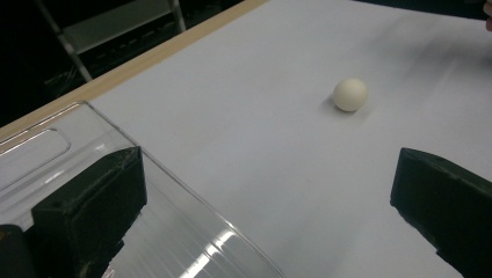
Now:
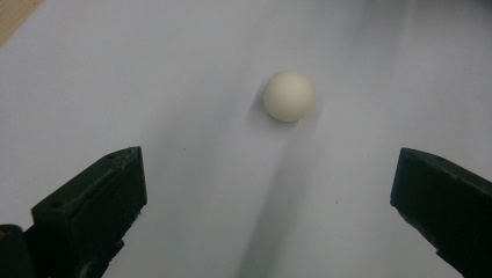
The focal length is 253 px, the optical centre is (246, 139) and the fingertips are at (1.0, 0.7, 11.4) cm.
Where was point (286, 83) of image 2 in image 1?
[349, 83]
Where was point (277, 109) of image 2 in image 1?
[341, 99]
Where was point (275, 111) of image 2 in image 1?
[340, 102]
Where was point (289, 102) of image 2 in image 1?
[350, 94]
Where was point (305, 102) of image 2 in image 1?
[361, 96]
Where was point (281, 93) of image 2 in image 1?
[345, 89]
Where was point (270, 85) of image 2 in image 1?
[339, 86]
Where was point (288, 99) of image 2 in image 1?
[349, 92]
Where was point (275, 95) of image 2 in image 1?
[341, 91]
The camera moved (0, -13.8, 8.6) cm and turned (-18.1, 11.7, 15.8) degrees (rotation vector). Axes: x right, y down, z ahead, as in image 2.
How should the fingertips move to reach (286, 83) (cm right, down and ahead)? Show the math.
Same point in image 1: (349, 83)
Lens distortion: small
Without the rotation = (349, 83) rotated by (18.1, -11.7, -15.8) degrees = (271, -26)
Disparity in y = -26 - 83 = -109 px
Pixels from centre = -26 - 139 = -165 px
Depth = (focal length · move down - pixels from centre · move ahead) / disparity = (253 · (-13.8) - (-165) · 8.6) / (-109) = (-3491.4 - (-1419)) / (-109) = -2072.4 / (-109) = 19.0 cm
Right of the camera = (x - centre x) · depth / focal length = (286 - 246) · 19.0 / 253 = 3.0 cm
Down from the camera = (y - centre y) · depth / focal length = (83 - 139) · 19.0 / 253 = -4.2 cm
Offset = (right, down, depth) - fingertips = (3.0, -4.2, 19.0) - (1.0, 0.7, 11.4) = (2.0, -4.9, 7.6) cm
Between the fingers? no
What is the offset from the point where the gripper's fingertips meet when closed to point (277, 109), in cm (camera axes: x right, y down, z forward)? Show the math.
Same point in image 1: (341, 99)
Lens distortion: small
Without the rotation = (341, 99) rotated by (18.1, -11.7, -15.8) degrees = (267, -5)
Disparity in y = -5 - 109 = -114 px
Pixels from centre = -5 - 139 = -144 px
Depth = (focal length · move down - pixels from centre · move ahead) / disparity = (253 · (-13.8) - (-144) · 8.6) / (-114) = (-3491.4 - (-1238.4)) / (-114) = -2253 / (-114) = 19.8 cm
Right of the camera = (x - centre x) · depth / focal length = (277 - 246) · 19.8 / 253 = 2.4 cm
Down from the camera = (y - centre y) · depth / focal length = (109 - 139) · 19.8 / 253 = -2.3 cm
Offset = (right, down, depth) - fingertips = (2.4, -2.3, 19.8) - (1.0, 0.7, 11.4) = (1.4, -3.0, 8.4) cm
Between the fingers? no
